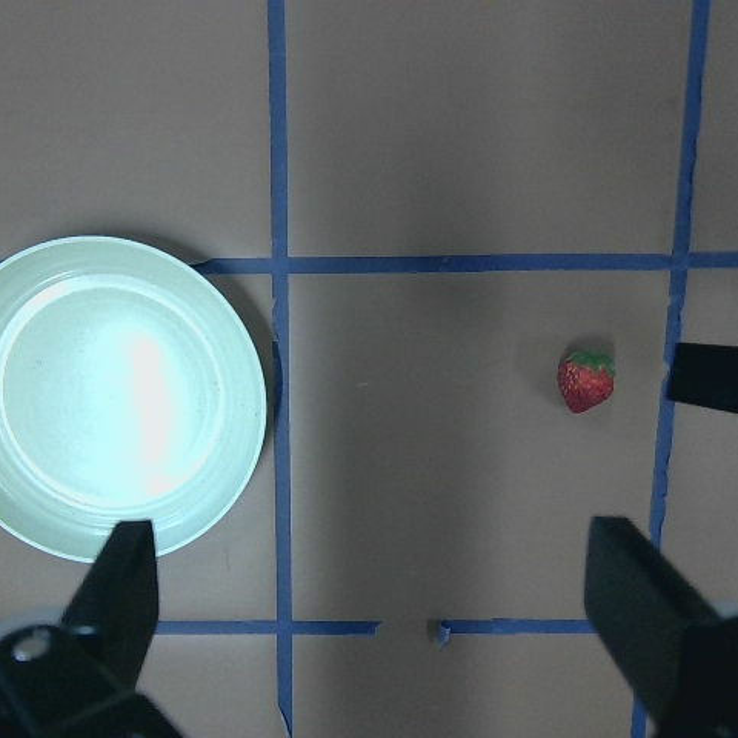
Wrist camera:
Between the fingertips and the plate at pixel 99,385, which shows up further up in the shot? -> the plate at pixel 99,385
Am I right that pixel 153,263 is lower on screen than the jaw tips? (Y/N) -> N
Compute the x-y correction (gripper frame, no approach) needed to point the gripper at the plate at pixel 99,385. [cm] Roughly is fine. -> left by 15, down by 3
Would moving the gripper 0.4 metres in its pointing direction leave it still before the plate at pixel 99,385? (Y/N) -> N
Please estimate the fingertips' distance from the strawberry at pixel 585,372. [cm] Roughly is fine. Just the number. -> 29
